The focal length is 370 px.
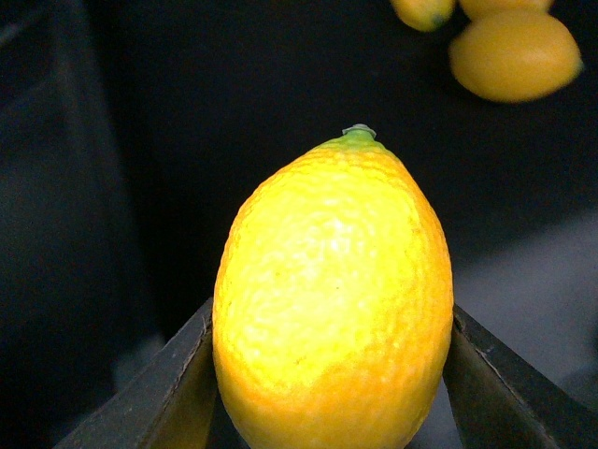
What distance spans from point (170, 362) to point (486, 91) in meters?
0.319

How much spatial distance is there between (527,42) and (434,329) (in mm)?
290

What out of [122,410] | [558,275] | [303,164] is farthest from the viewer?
[558,275]

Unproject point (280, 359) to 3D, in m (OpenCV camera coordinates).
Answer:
(-0.003, 0.024, 0.068)

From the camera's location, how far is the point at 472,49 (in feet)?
0.968

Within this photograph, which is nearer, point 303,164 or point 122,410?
point 122,410

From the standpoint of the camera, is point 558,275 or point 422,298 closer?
point 422,298

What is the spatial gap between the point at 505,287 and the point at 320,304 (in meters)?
0.258

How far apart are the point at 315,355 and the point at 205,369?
2.4 centimetres

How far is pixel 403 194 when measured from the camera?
7.8 cm

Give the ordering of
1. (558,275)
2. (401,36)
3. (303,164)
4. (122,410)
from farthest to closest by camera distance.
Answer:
(401,36) → (558,275) → (303,164) → (122,410)

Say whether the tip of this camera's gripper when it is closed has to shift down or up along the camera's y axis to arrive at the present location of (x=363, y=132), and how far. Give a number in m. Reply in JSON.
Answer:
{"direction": "up", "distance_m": 0.047}

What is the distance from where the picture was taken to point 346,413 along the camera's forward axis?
68mm

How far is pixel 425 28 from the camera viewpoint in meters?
0.349

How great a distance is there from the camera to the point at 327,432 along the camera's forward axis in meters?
0.068

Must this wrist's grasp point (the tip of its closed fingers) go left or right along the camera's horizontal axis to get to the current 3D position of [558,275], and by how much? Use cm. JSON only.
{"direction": "right", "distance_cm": 18.0}

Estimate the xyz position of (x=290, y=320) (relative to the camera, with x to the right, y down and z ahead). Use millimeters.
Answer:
(-2, 17, 69)

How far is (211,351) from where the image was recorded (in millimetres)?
78

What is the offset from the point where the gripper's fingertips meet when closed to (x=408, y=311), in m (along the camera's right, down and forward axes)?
(0.013, -0.007, -0.029)

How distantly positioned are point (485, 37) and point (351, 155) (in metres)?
0.279

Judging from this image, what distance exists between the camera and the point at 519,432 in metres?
0.065

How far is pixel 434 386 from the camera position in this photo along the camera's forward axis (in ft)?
0.264

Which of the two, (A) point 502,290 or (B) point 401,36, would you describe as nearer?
(A) point 502,290

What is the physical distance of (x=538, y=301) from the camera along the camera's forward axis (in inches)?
10.47

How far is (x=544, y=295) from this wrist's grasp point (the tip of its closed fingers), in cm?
23.8

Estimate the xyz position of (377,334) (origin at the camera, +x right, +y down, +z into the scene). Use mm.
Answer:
(14, 19, 68)
